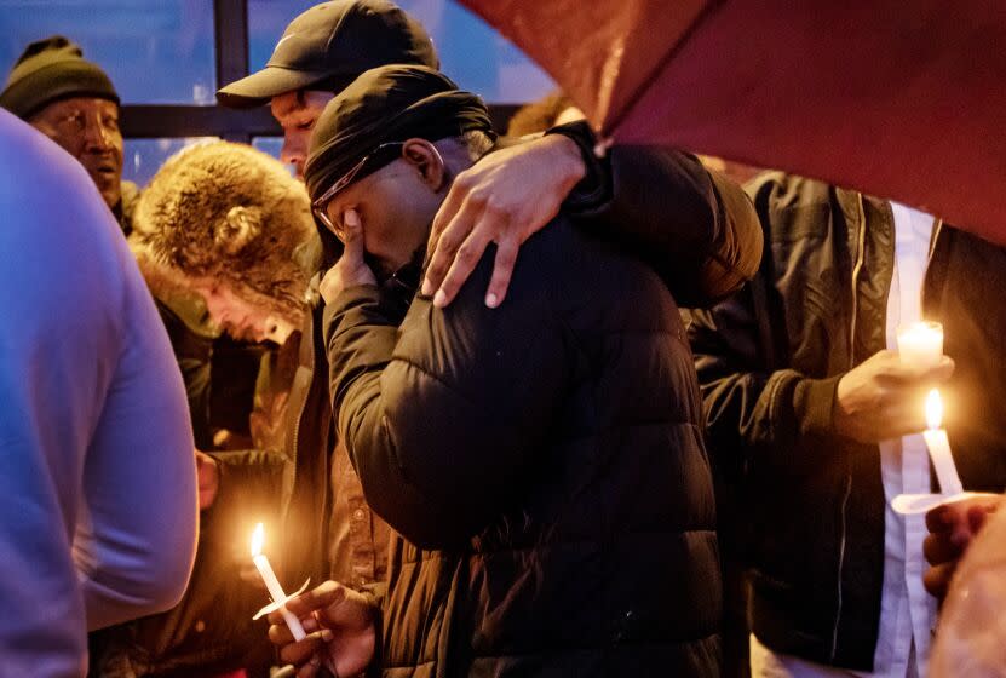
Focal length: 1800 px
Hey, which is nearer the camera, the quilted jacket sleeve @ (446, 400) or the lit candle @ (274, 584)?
quilted jacket sleeve
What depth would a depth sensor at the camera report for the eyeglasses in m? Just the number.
2.06
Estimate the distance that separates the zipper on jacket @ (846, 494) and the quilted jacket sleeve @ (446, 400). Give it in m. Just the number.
0.73
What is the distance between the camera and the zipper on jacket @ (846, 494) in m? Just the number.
2.35
